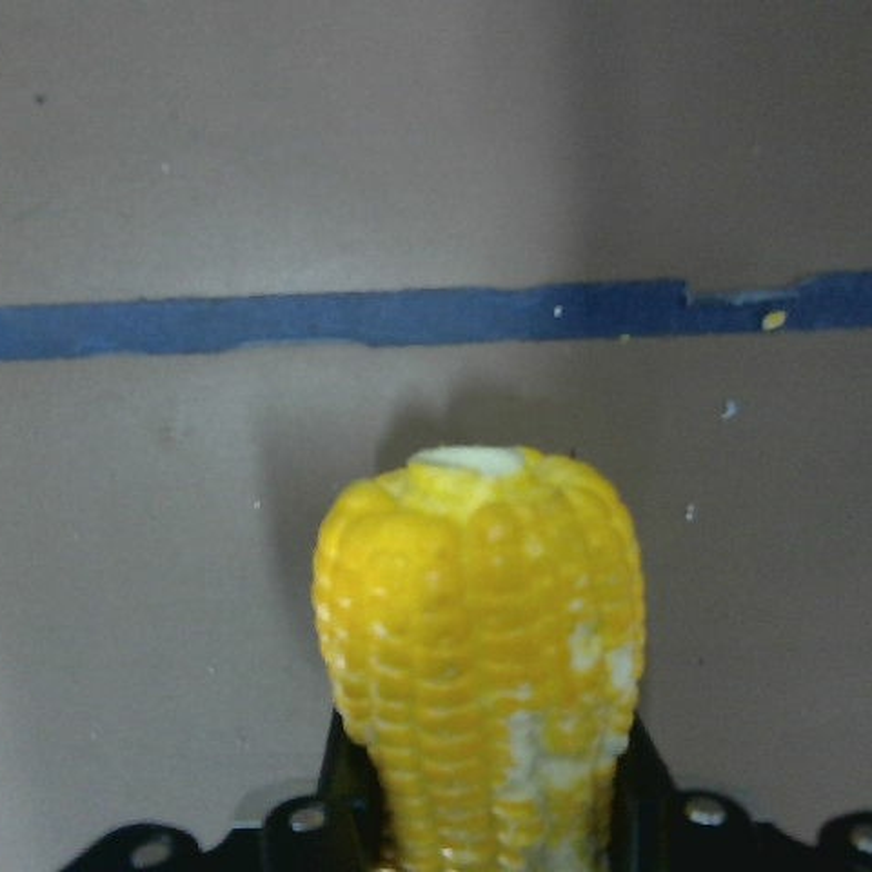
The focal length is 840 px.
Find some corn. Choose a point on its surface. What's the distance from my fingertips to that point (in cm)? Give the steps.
Where the fingertips would meet: pixel (479, 741), depth ~ 16.0 cm
Corn: pixel (478, 585), depth ~ 11.8 cm
Ahead = object depth - fingertip depth = 11.8 - 16.0 = -4.2 cm
Right of the fingertips ~ -0.3 cm
Down from the fingertips ~ -3.7 cm
Straight-line distance = sqrt(ahead**2 + right**2 + down**2) = sqrt((-4.2)**2 + (-0.3)**2 + (-3.7)**2) = 5.6 cm
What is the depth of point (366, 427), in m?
0.163
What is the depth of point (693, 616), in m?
0.171
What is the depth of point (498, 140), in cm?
14.8
